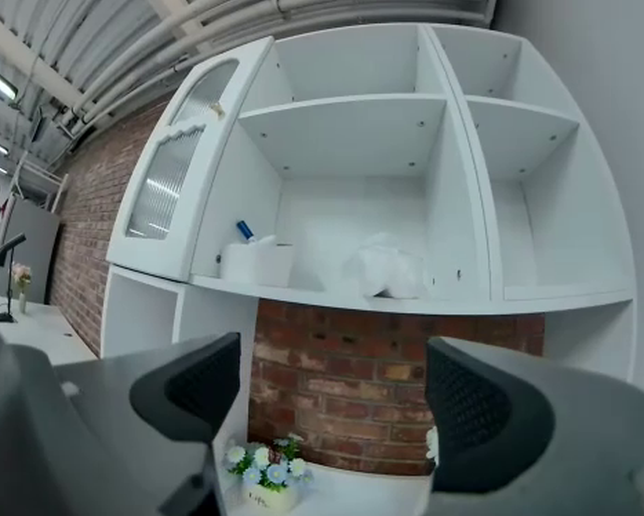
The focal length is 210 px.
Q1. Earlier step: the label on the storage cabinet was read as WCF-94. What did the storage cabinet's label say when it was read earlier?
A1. WCF-94

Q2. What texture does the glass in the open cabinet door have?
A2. The glass has a ribbed texture with vertical lines.

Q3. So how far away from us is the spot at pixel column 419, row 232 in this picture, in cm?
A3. Approximately 45.0 centimetres.

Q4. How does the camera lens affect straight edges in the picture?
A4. They look curved, like a fisheye view.

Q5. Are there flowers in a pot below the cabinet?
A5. Yes, a pot of flowers sits below the cabinet.

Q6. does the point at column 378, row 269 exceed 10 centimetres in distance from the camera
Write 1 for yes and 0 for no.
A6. 1

